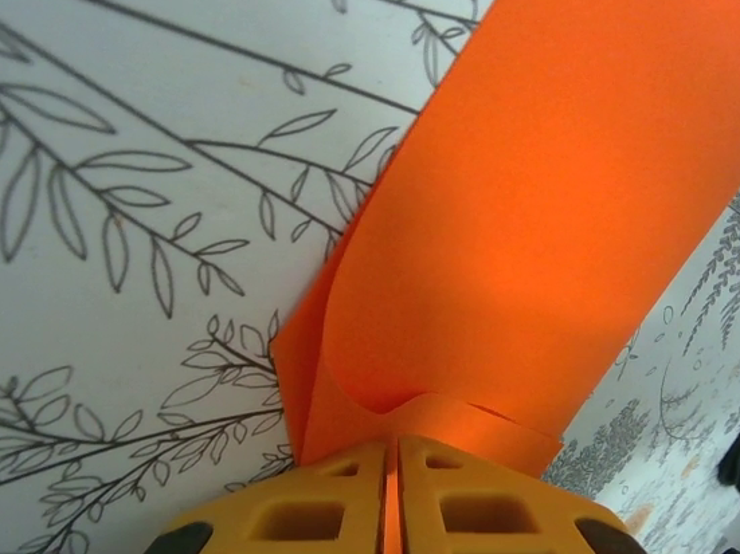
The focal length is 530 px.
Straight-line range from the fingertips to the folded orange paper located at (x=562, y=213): 5.4 centimetres.
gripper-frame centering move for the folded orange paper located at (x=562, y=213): 3.0 centimetres to the right, 4.0 centimetres up.
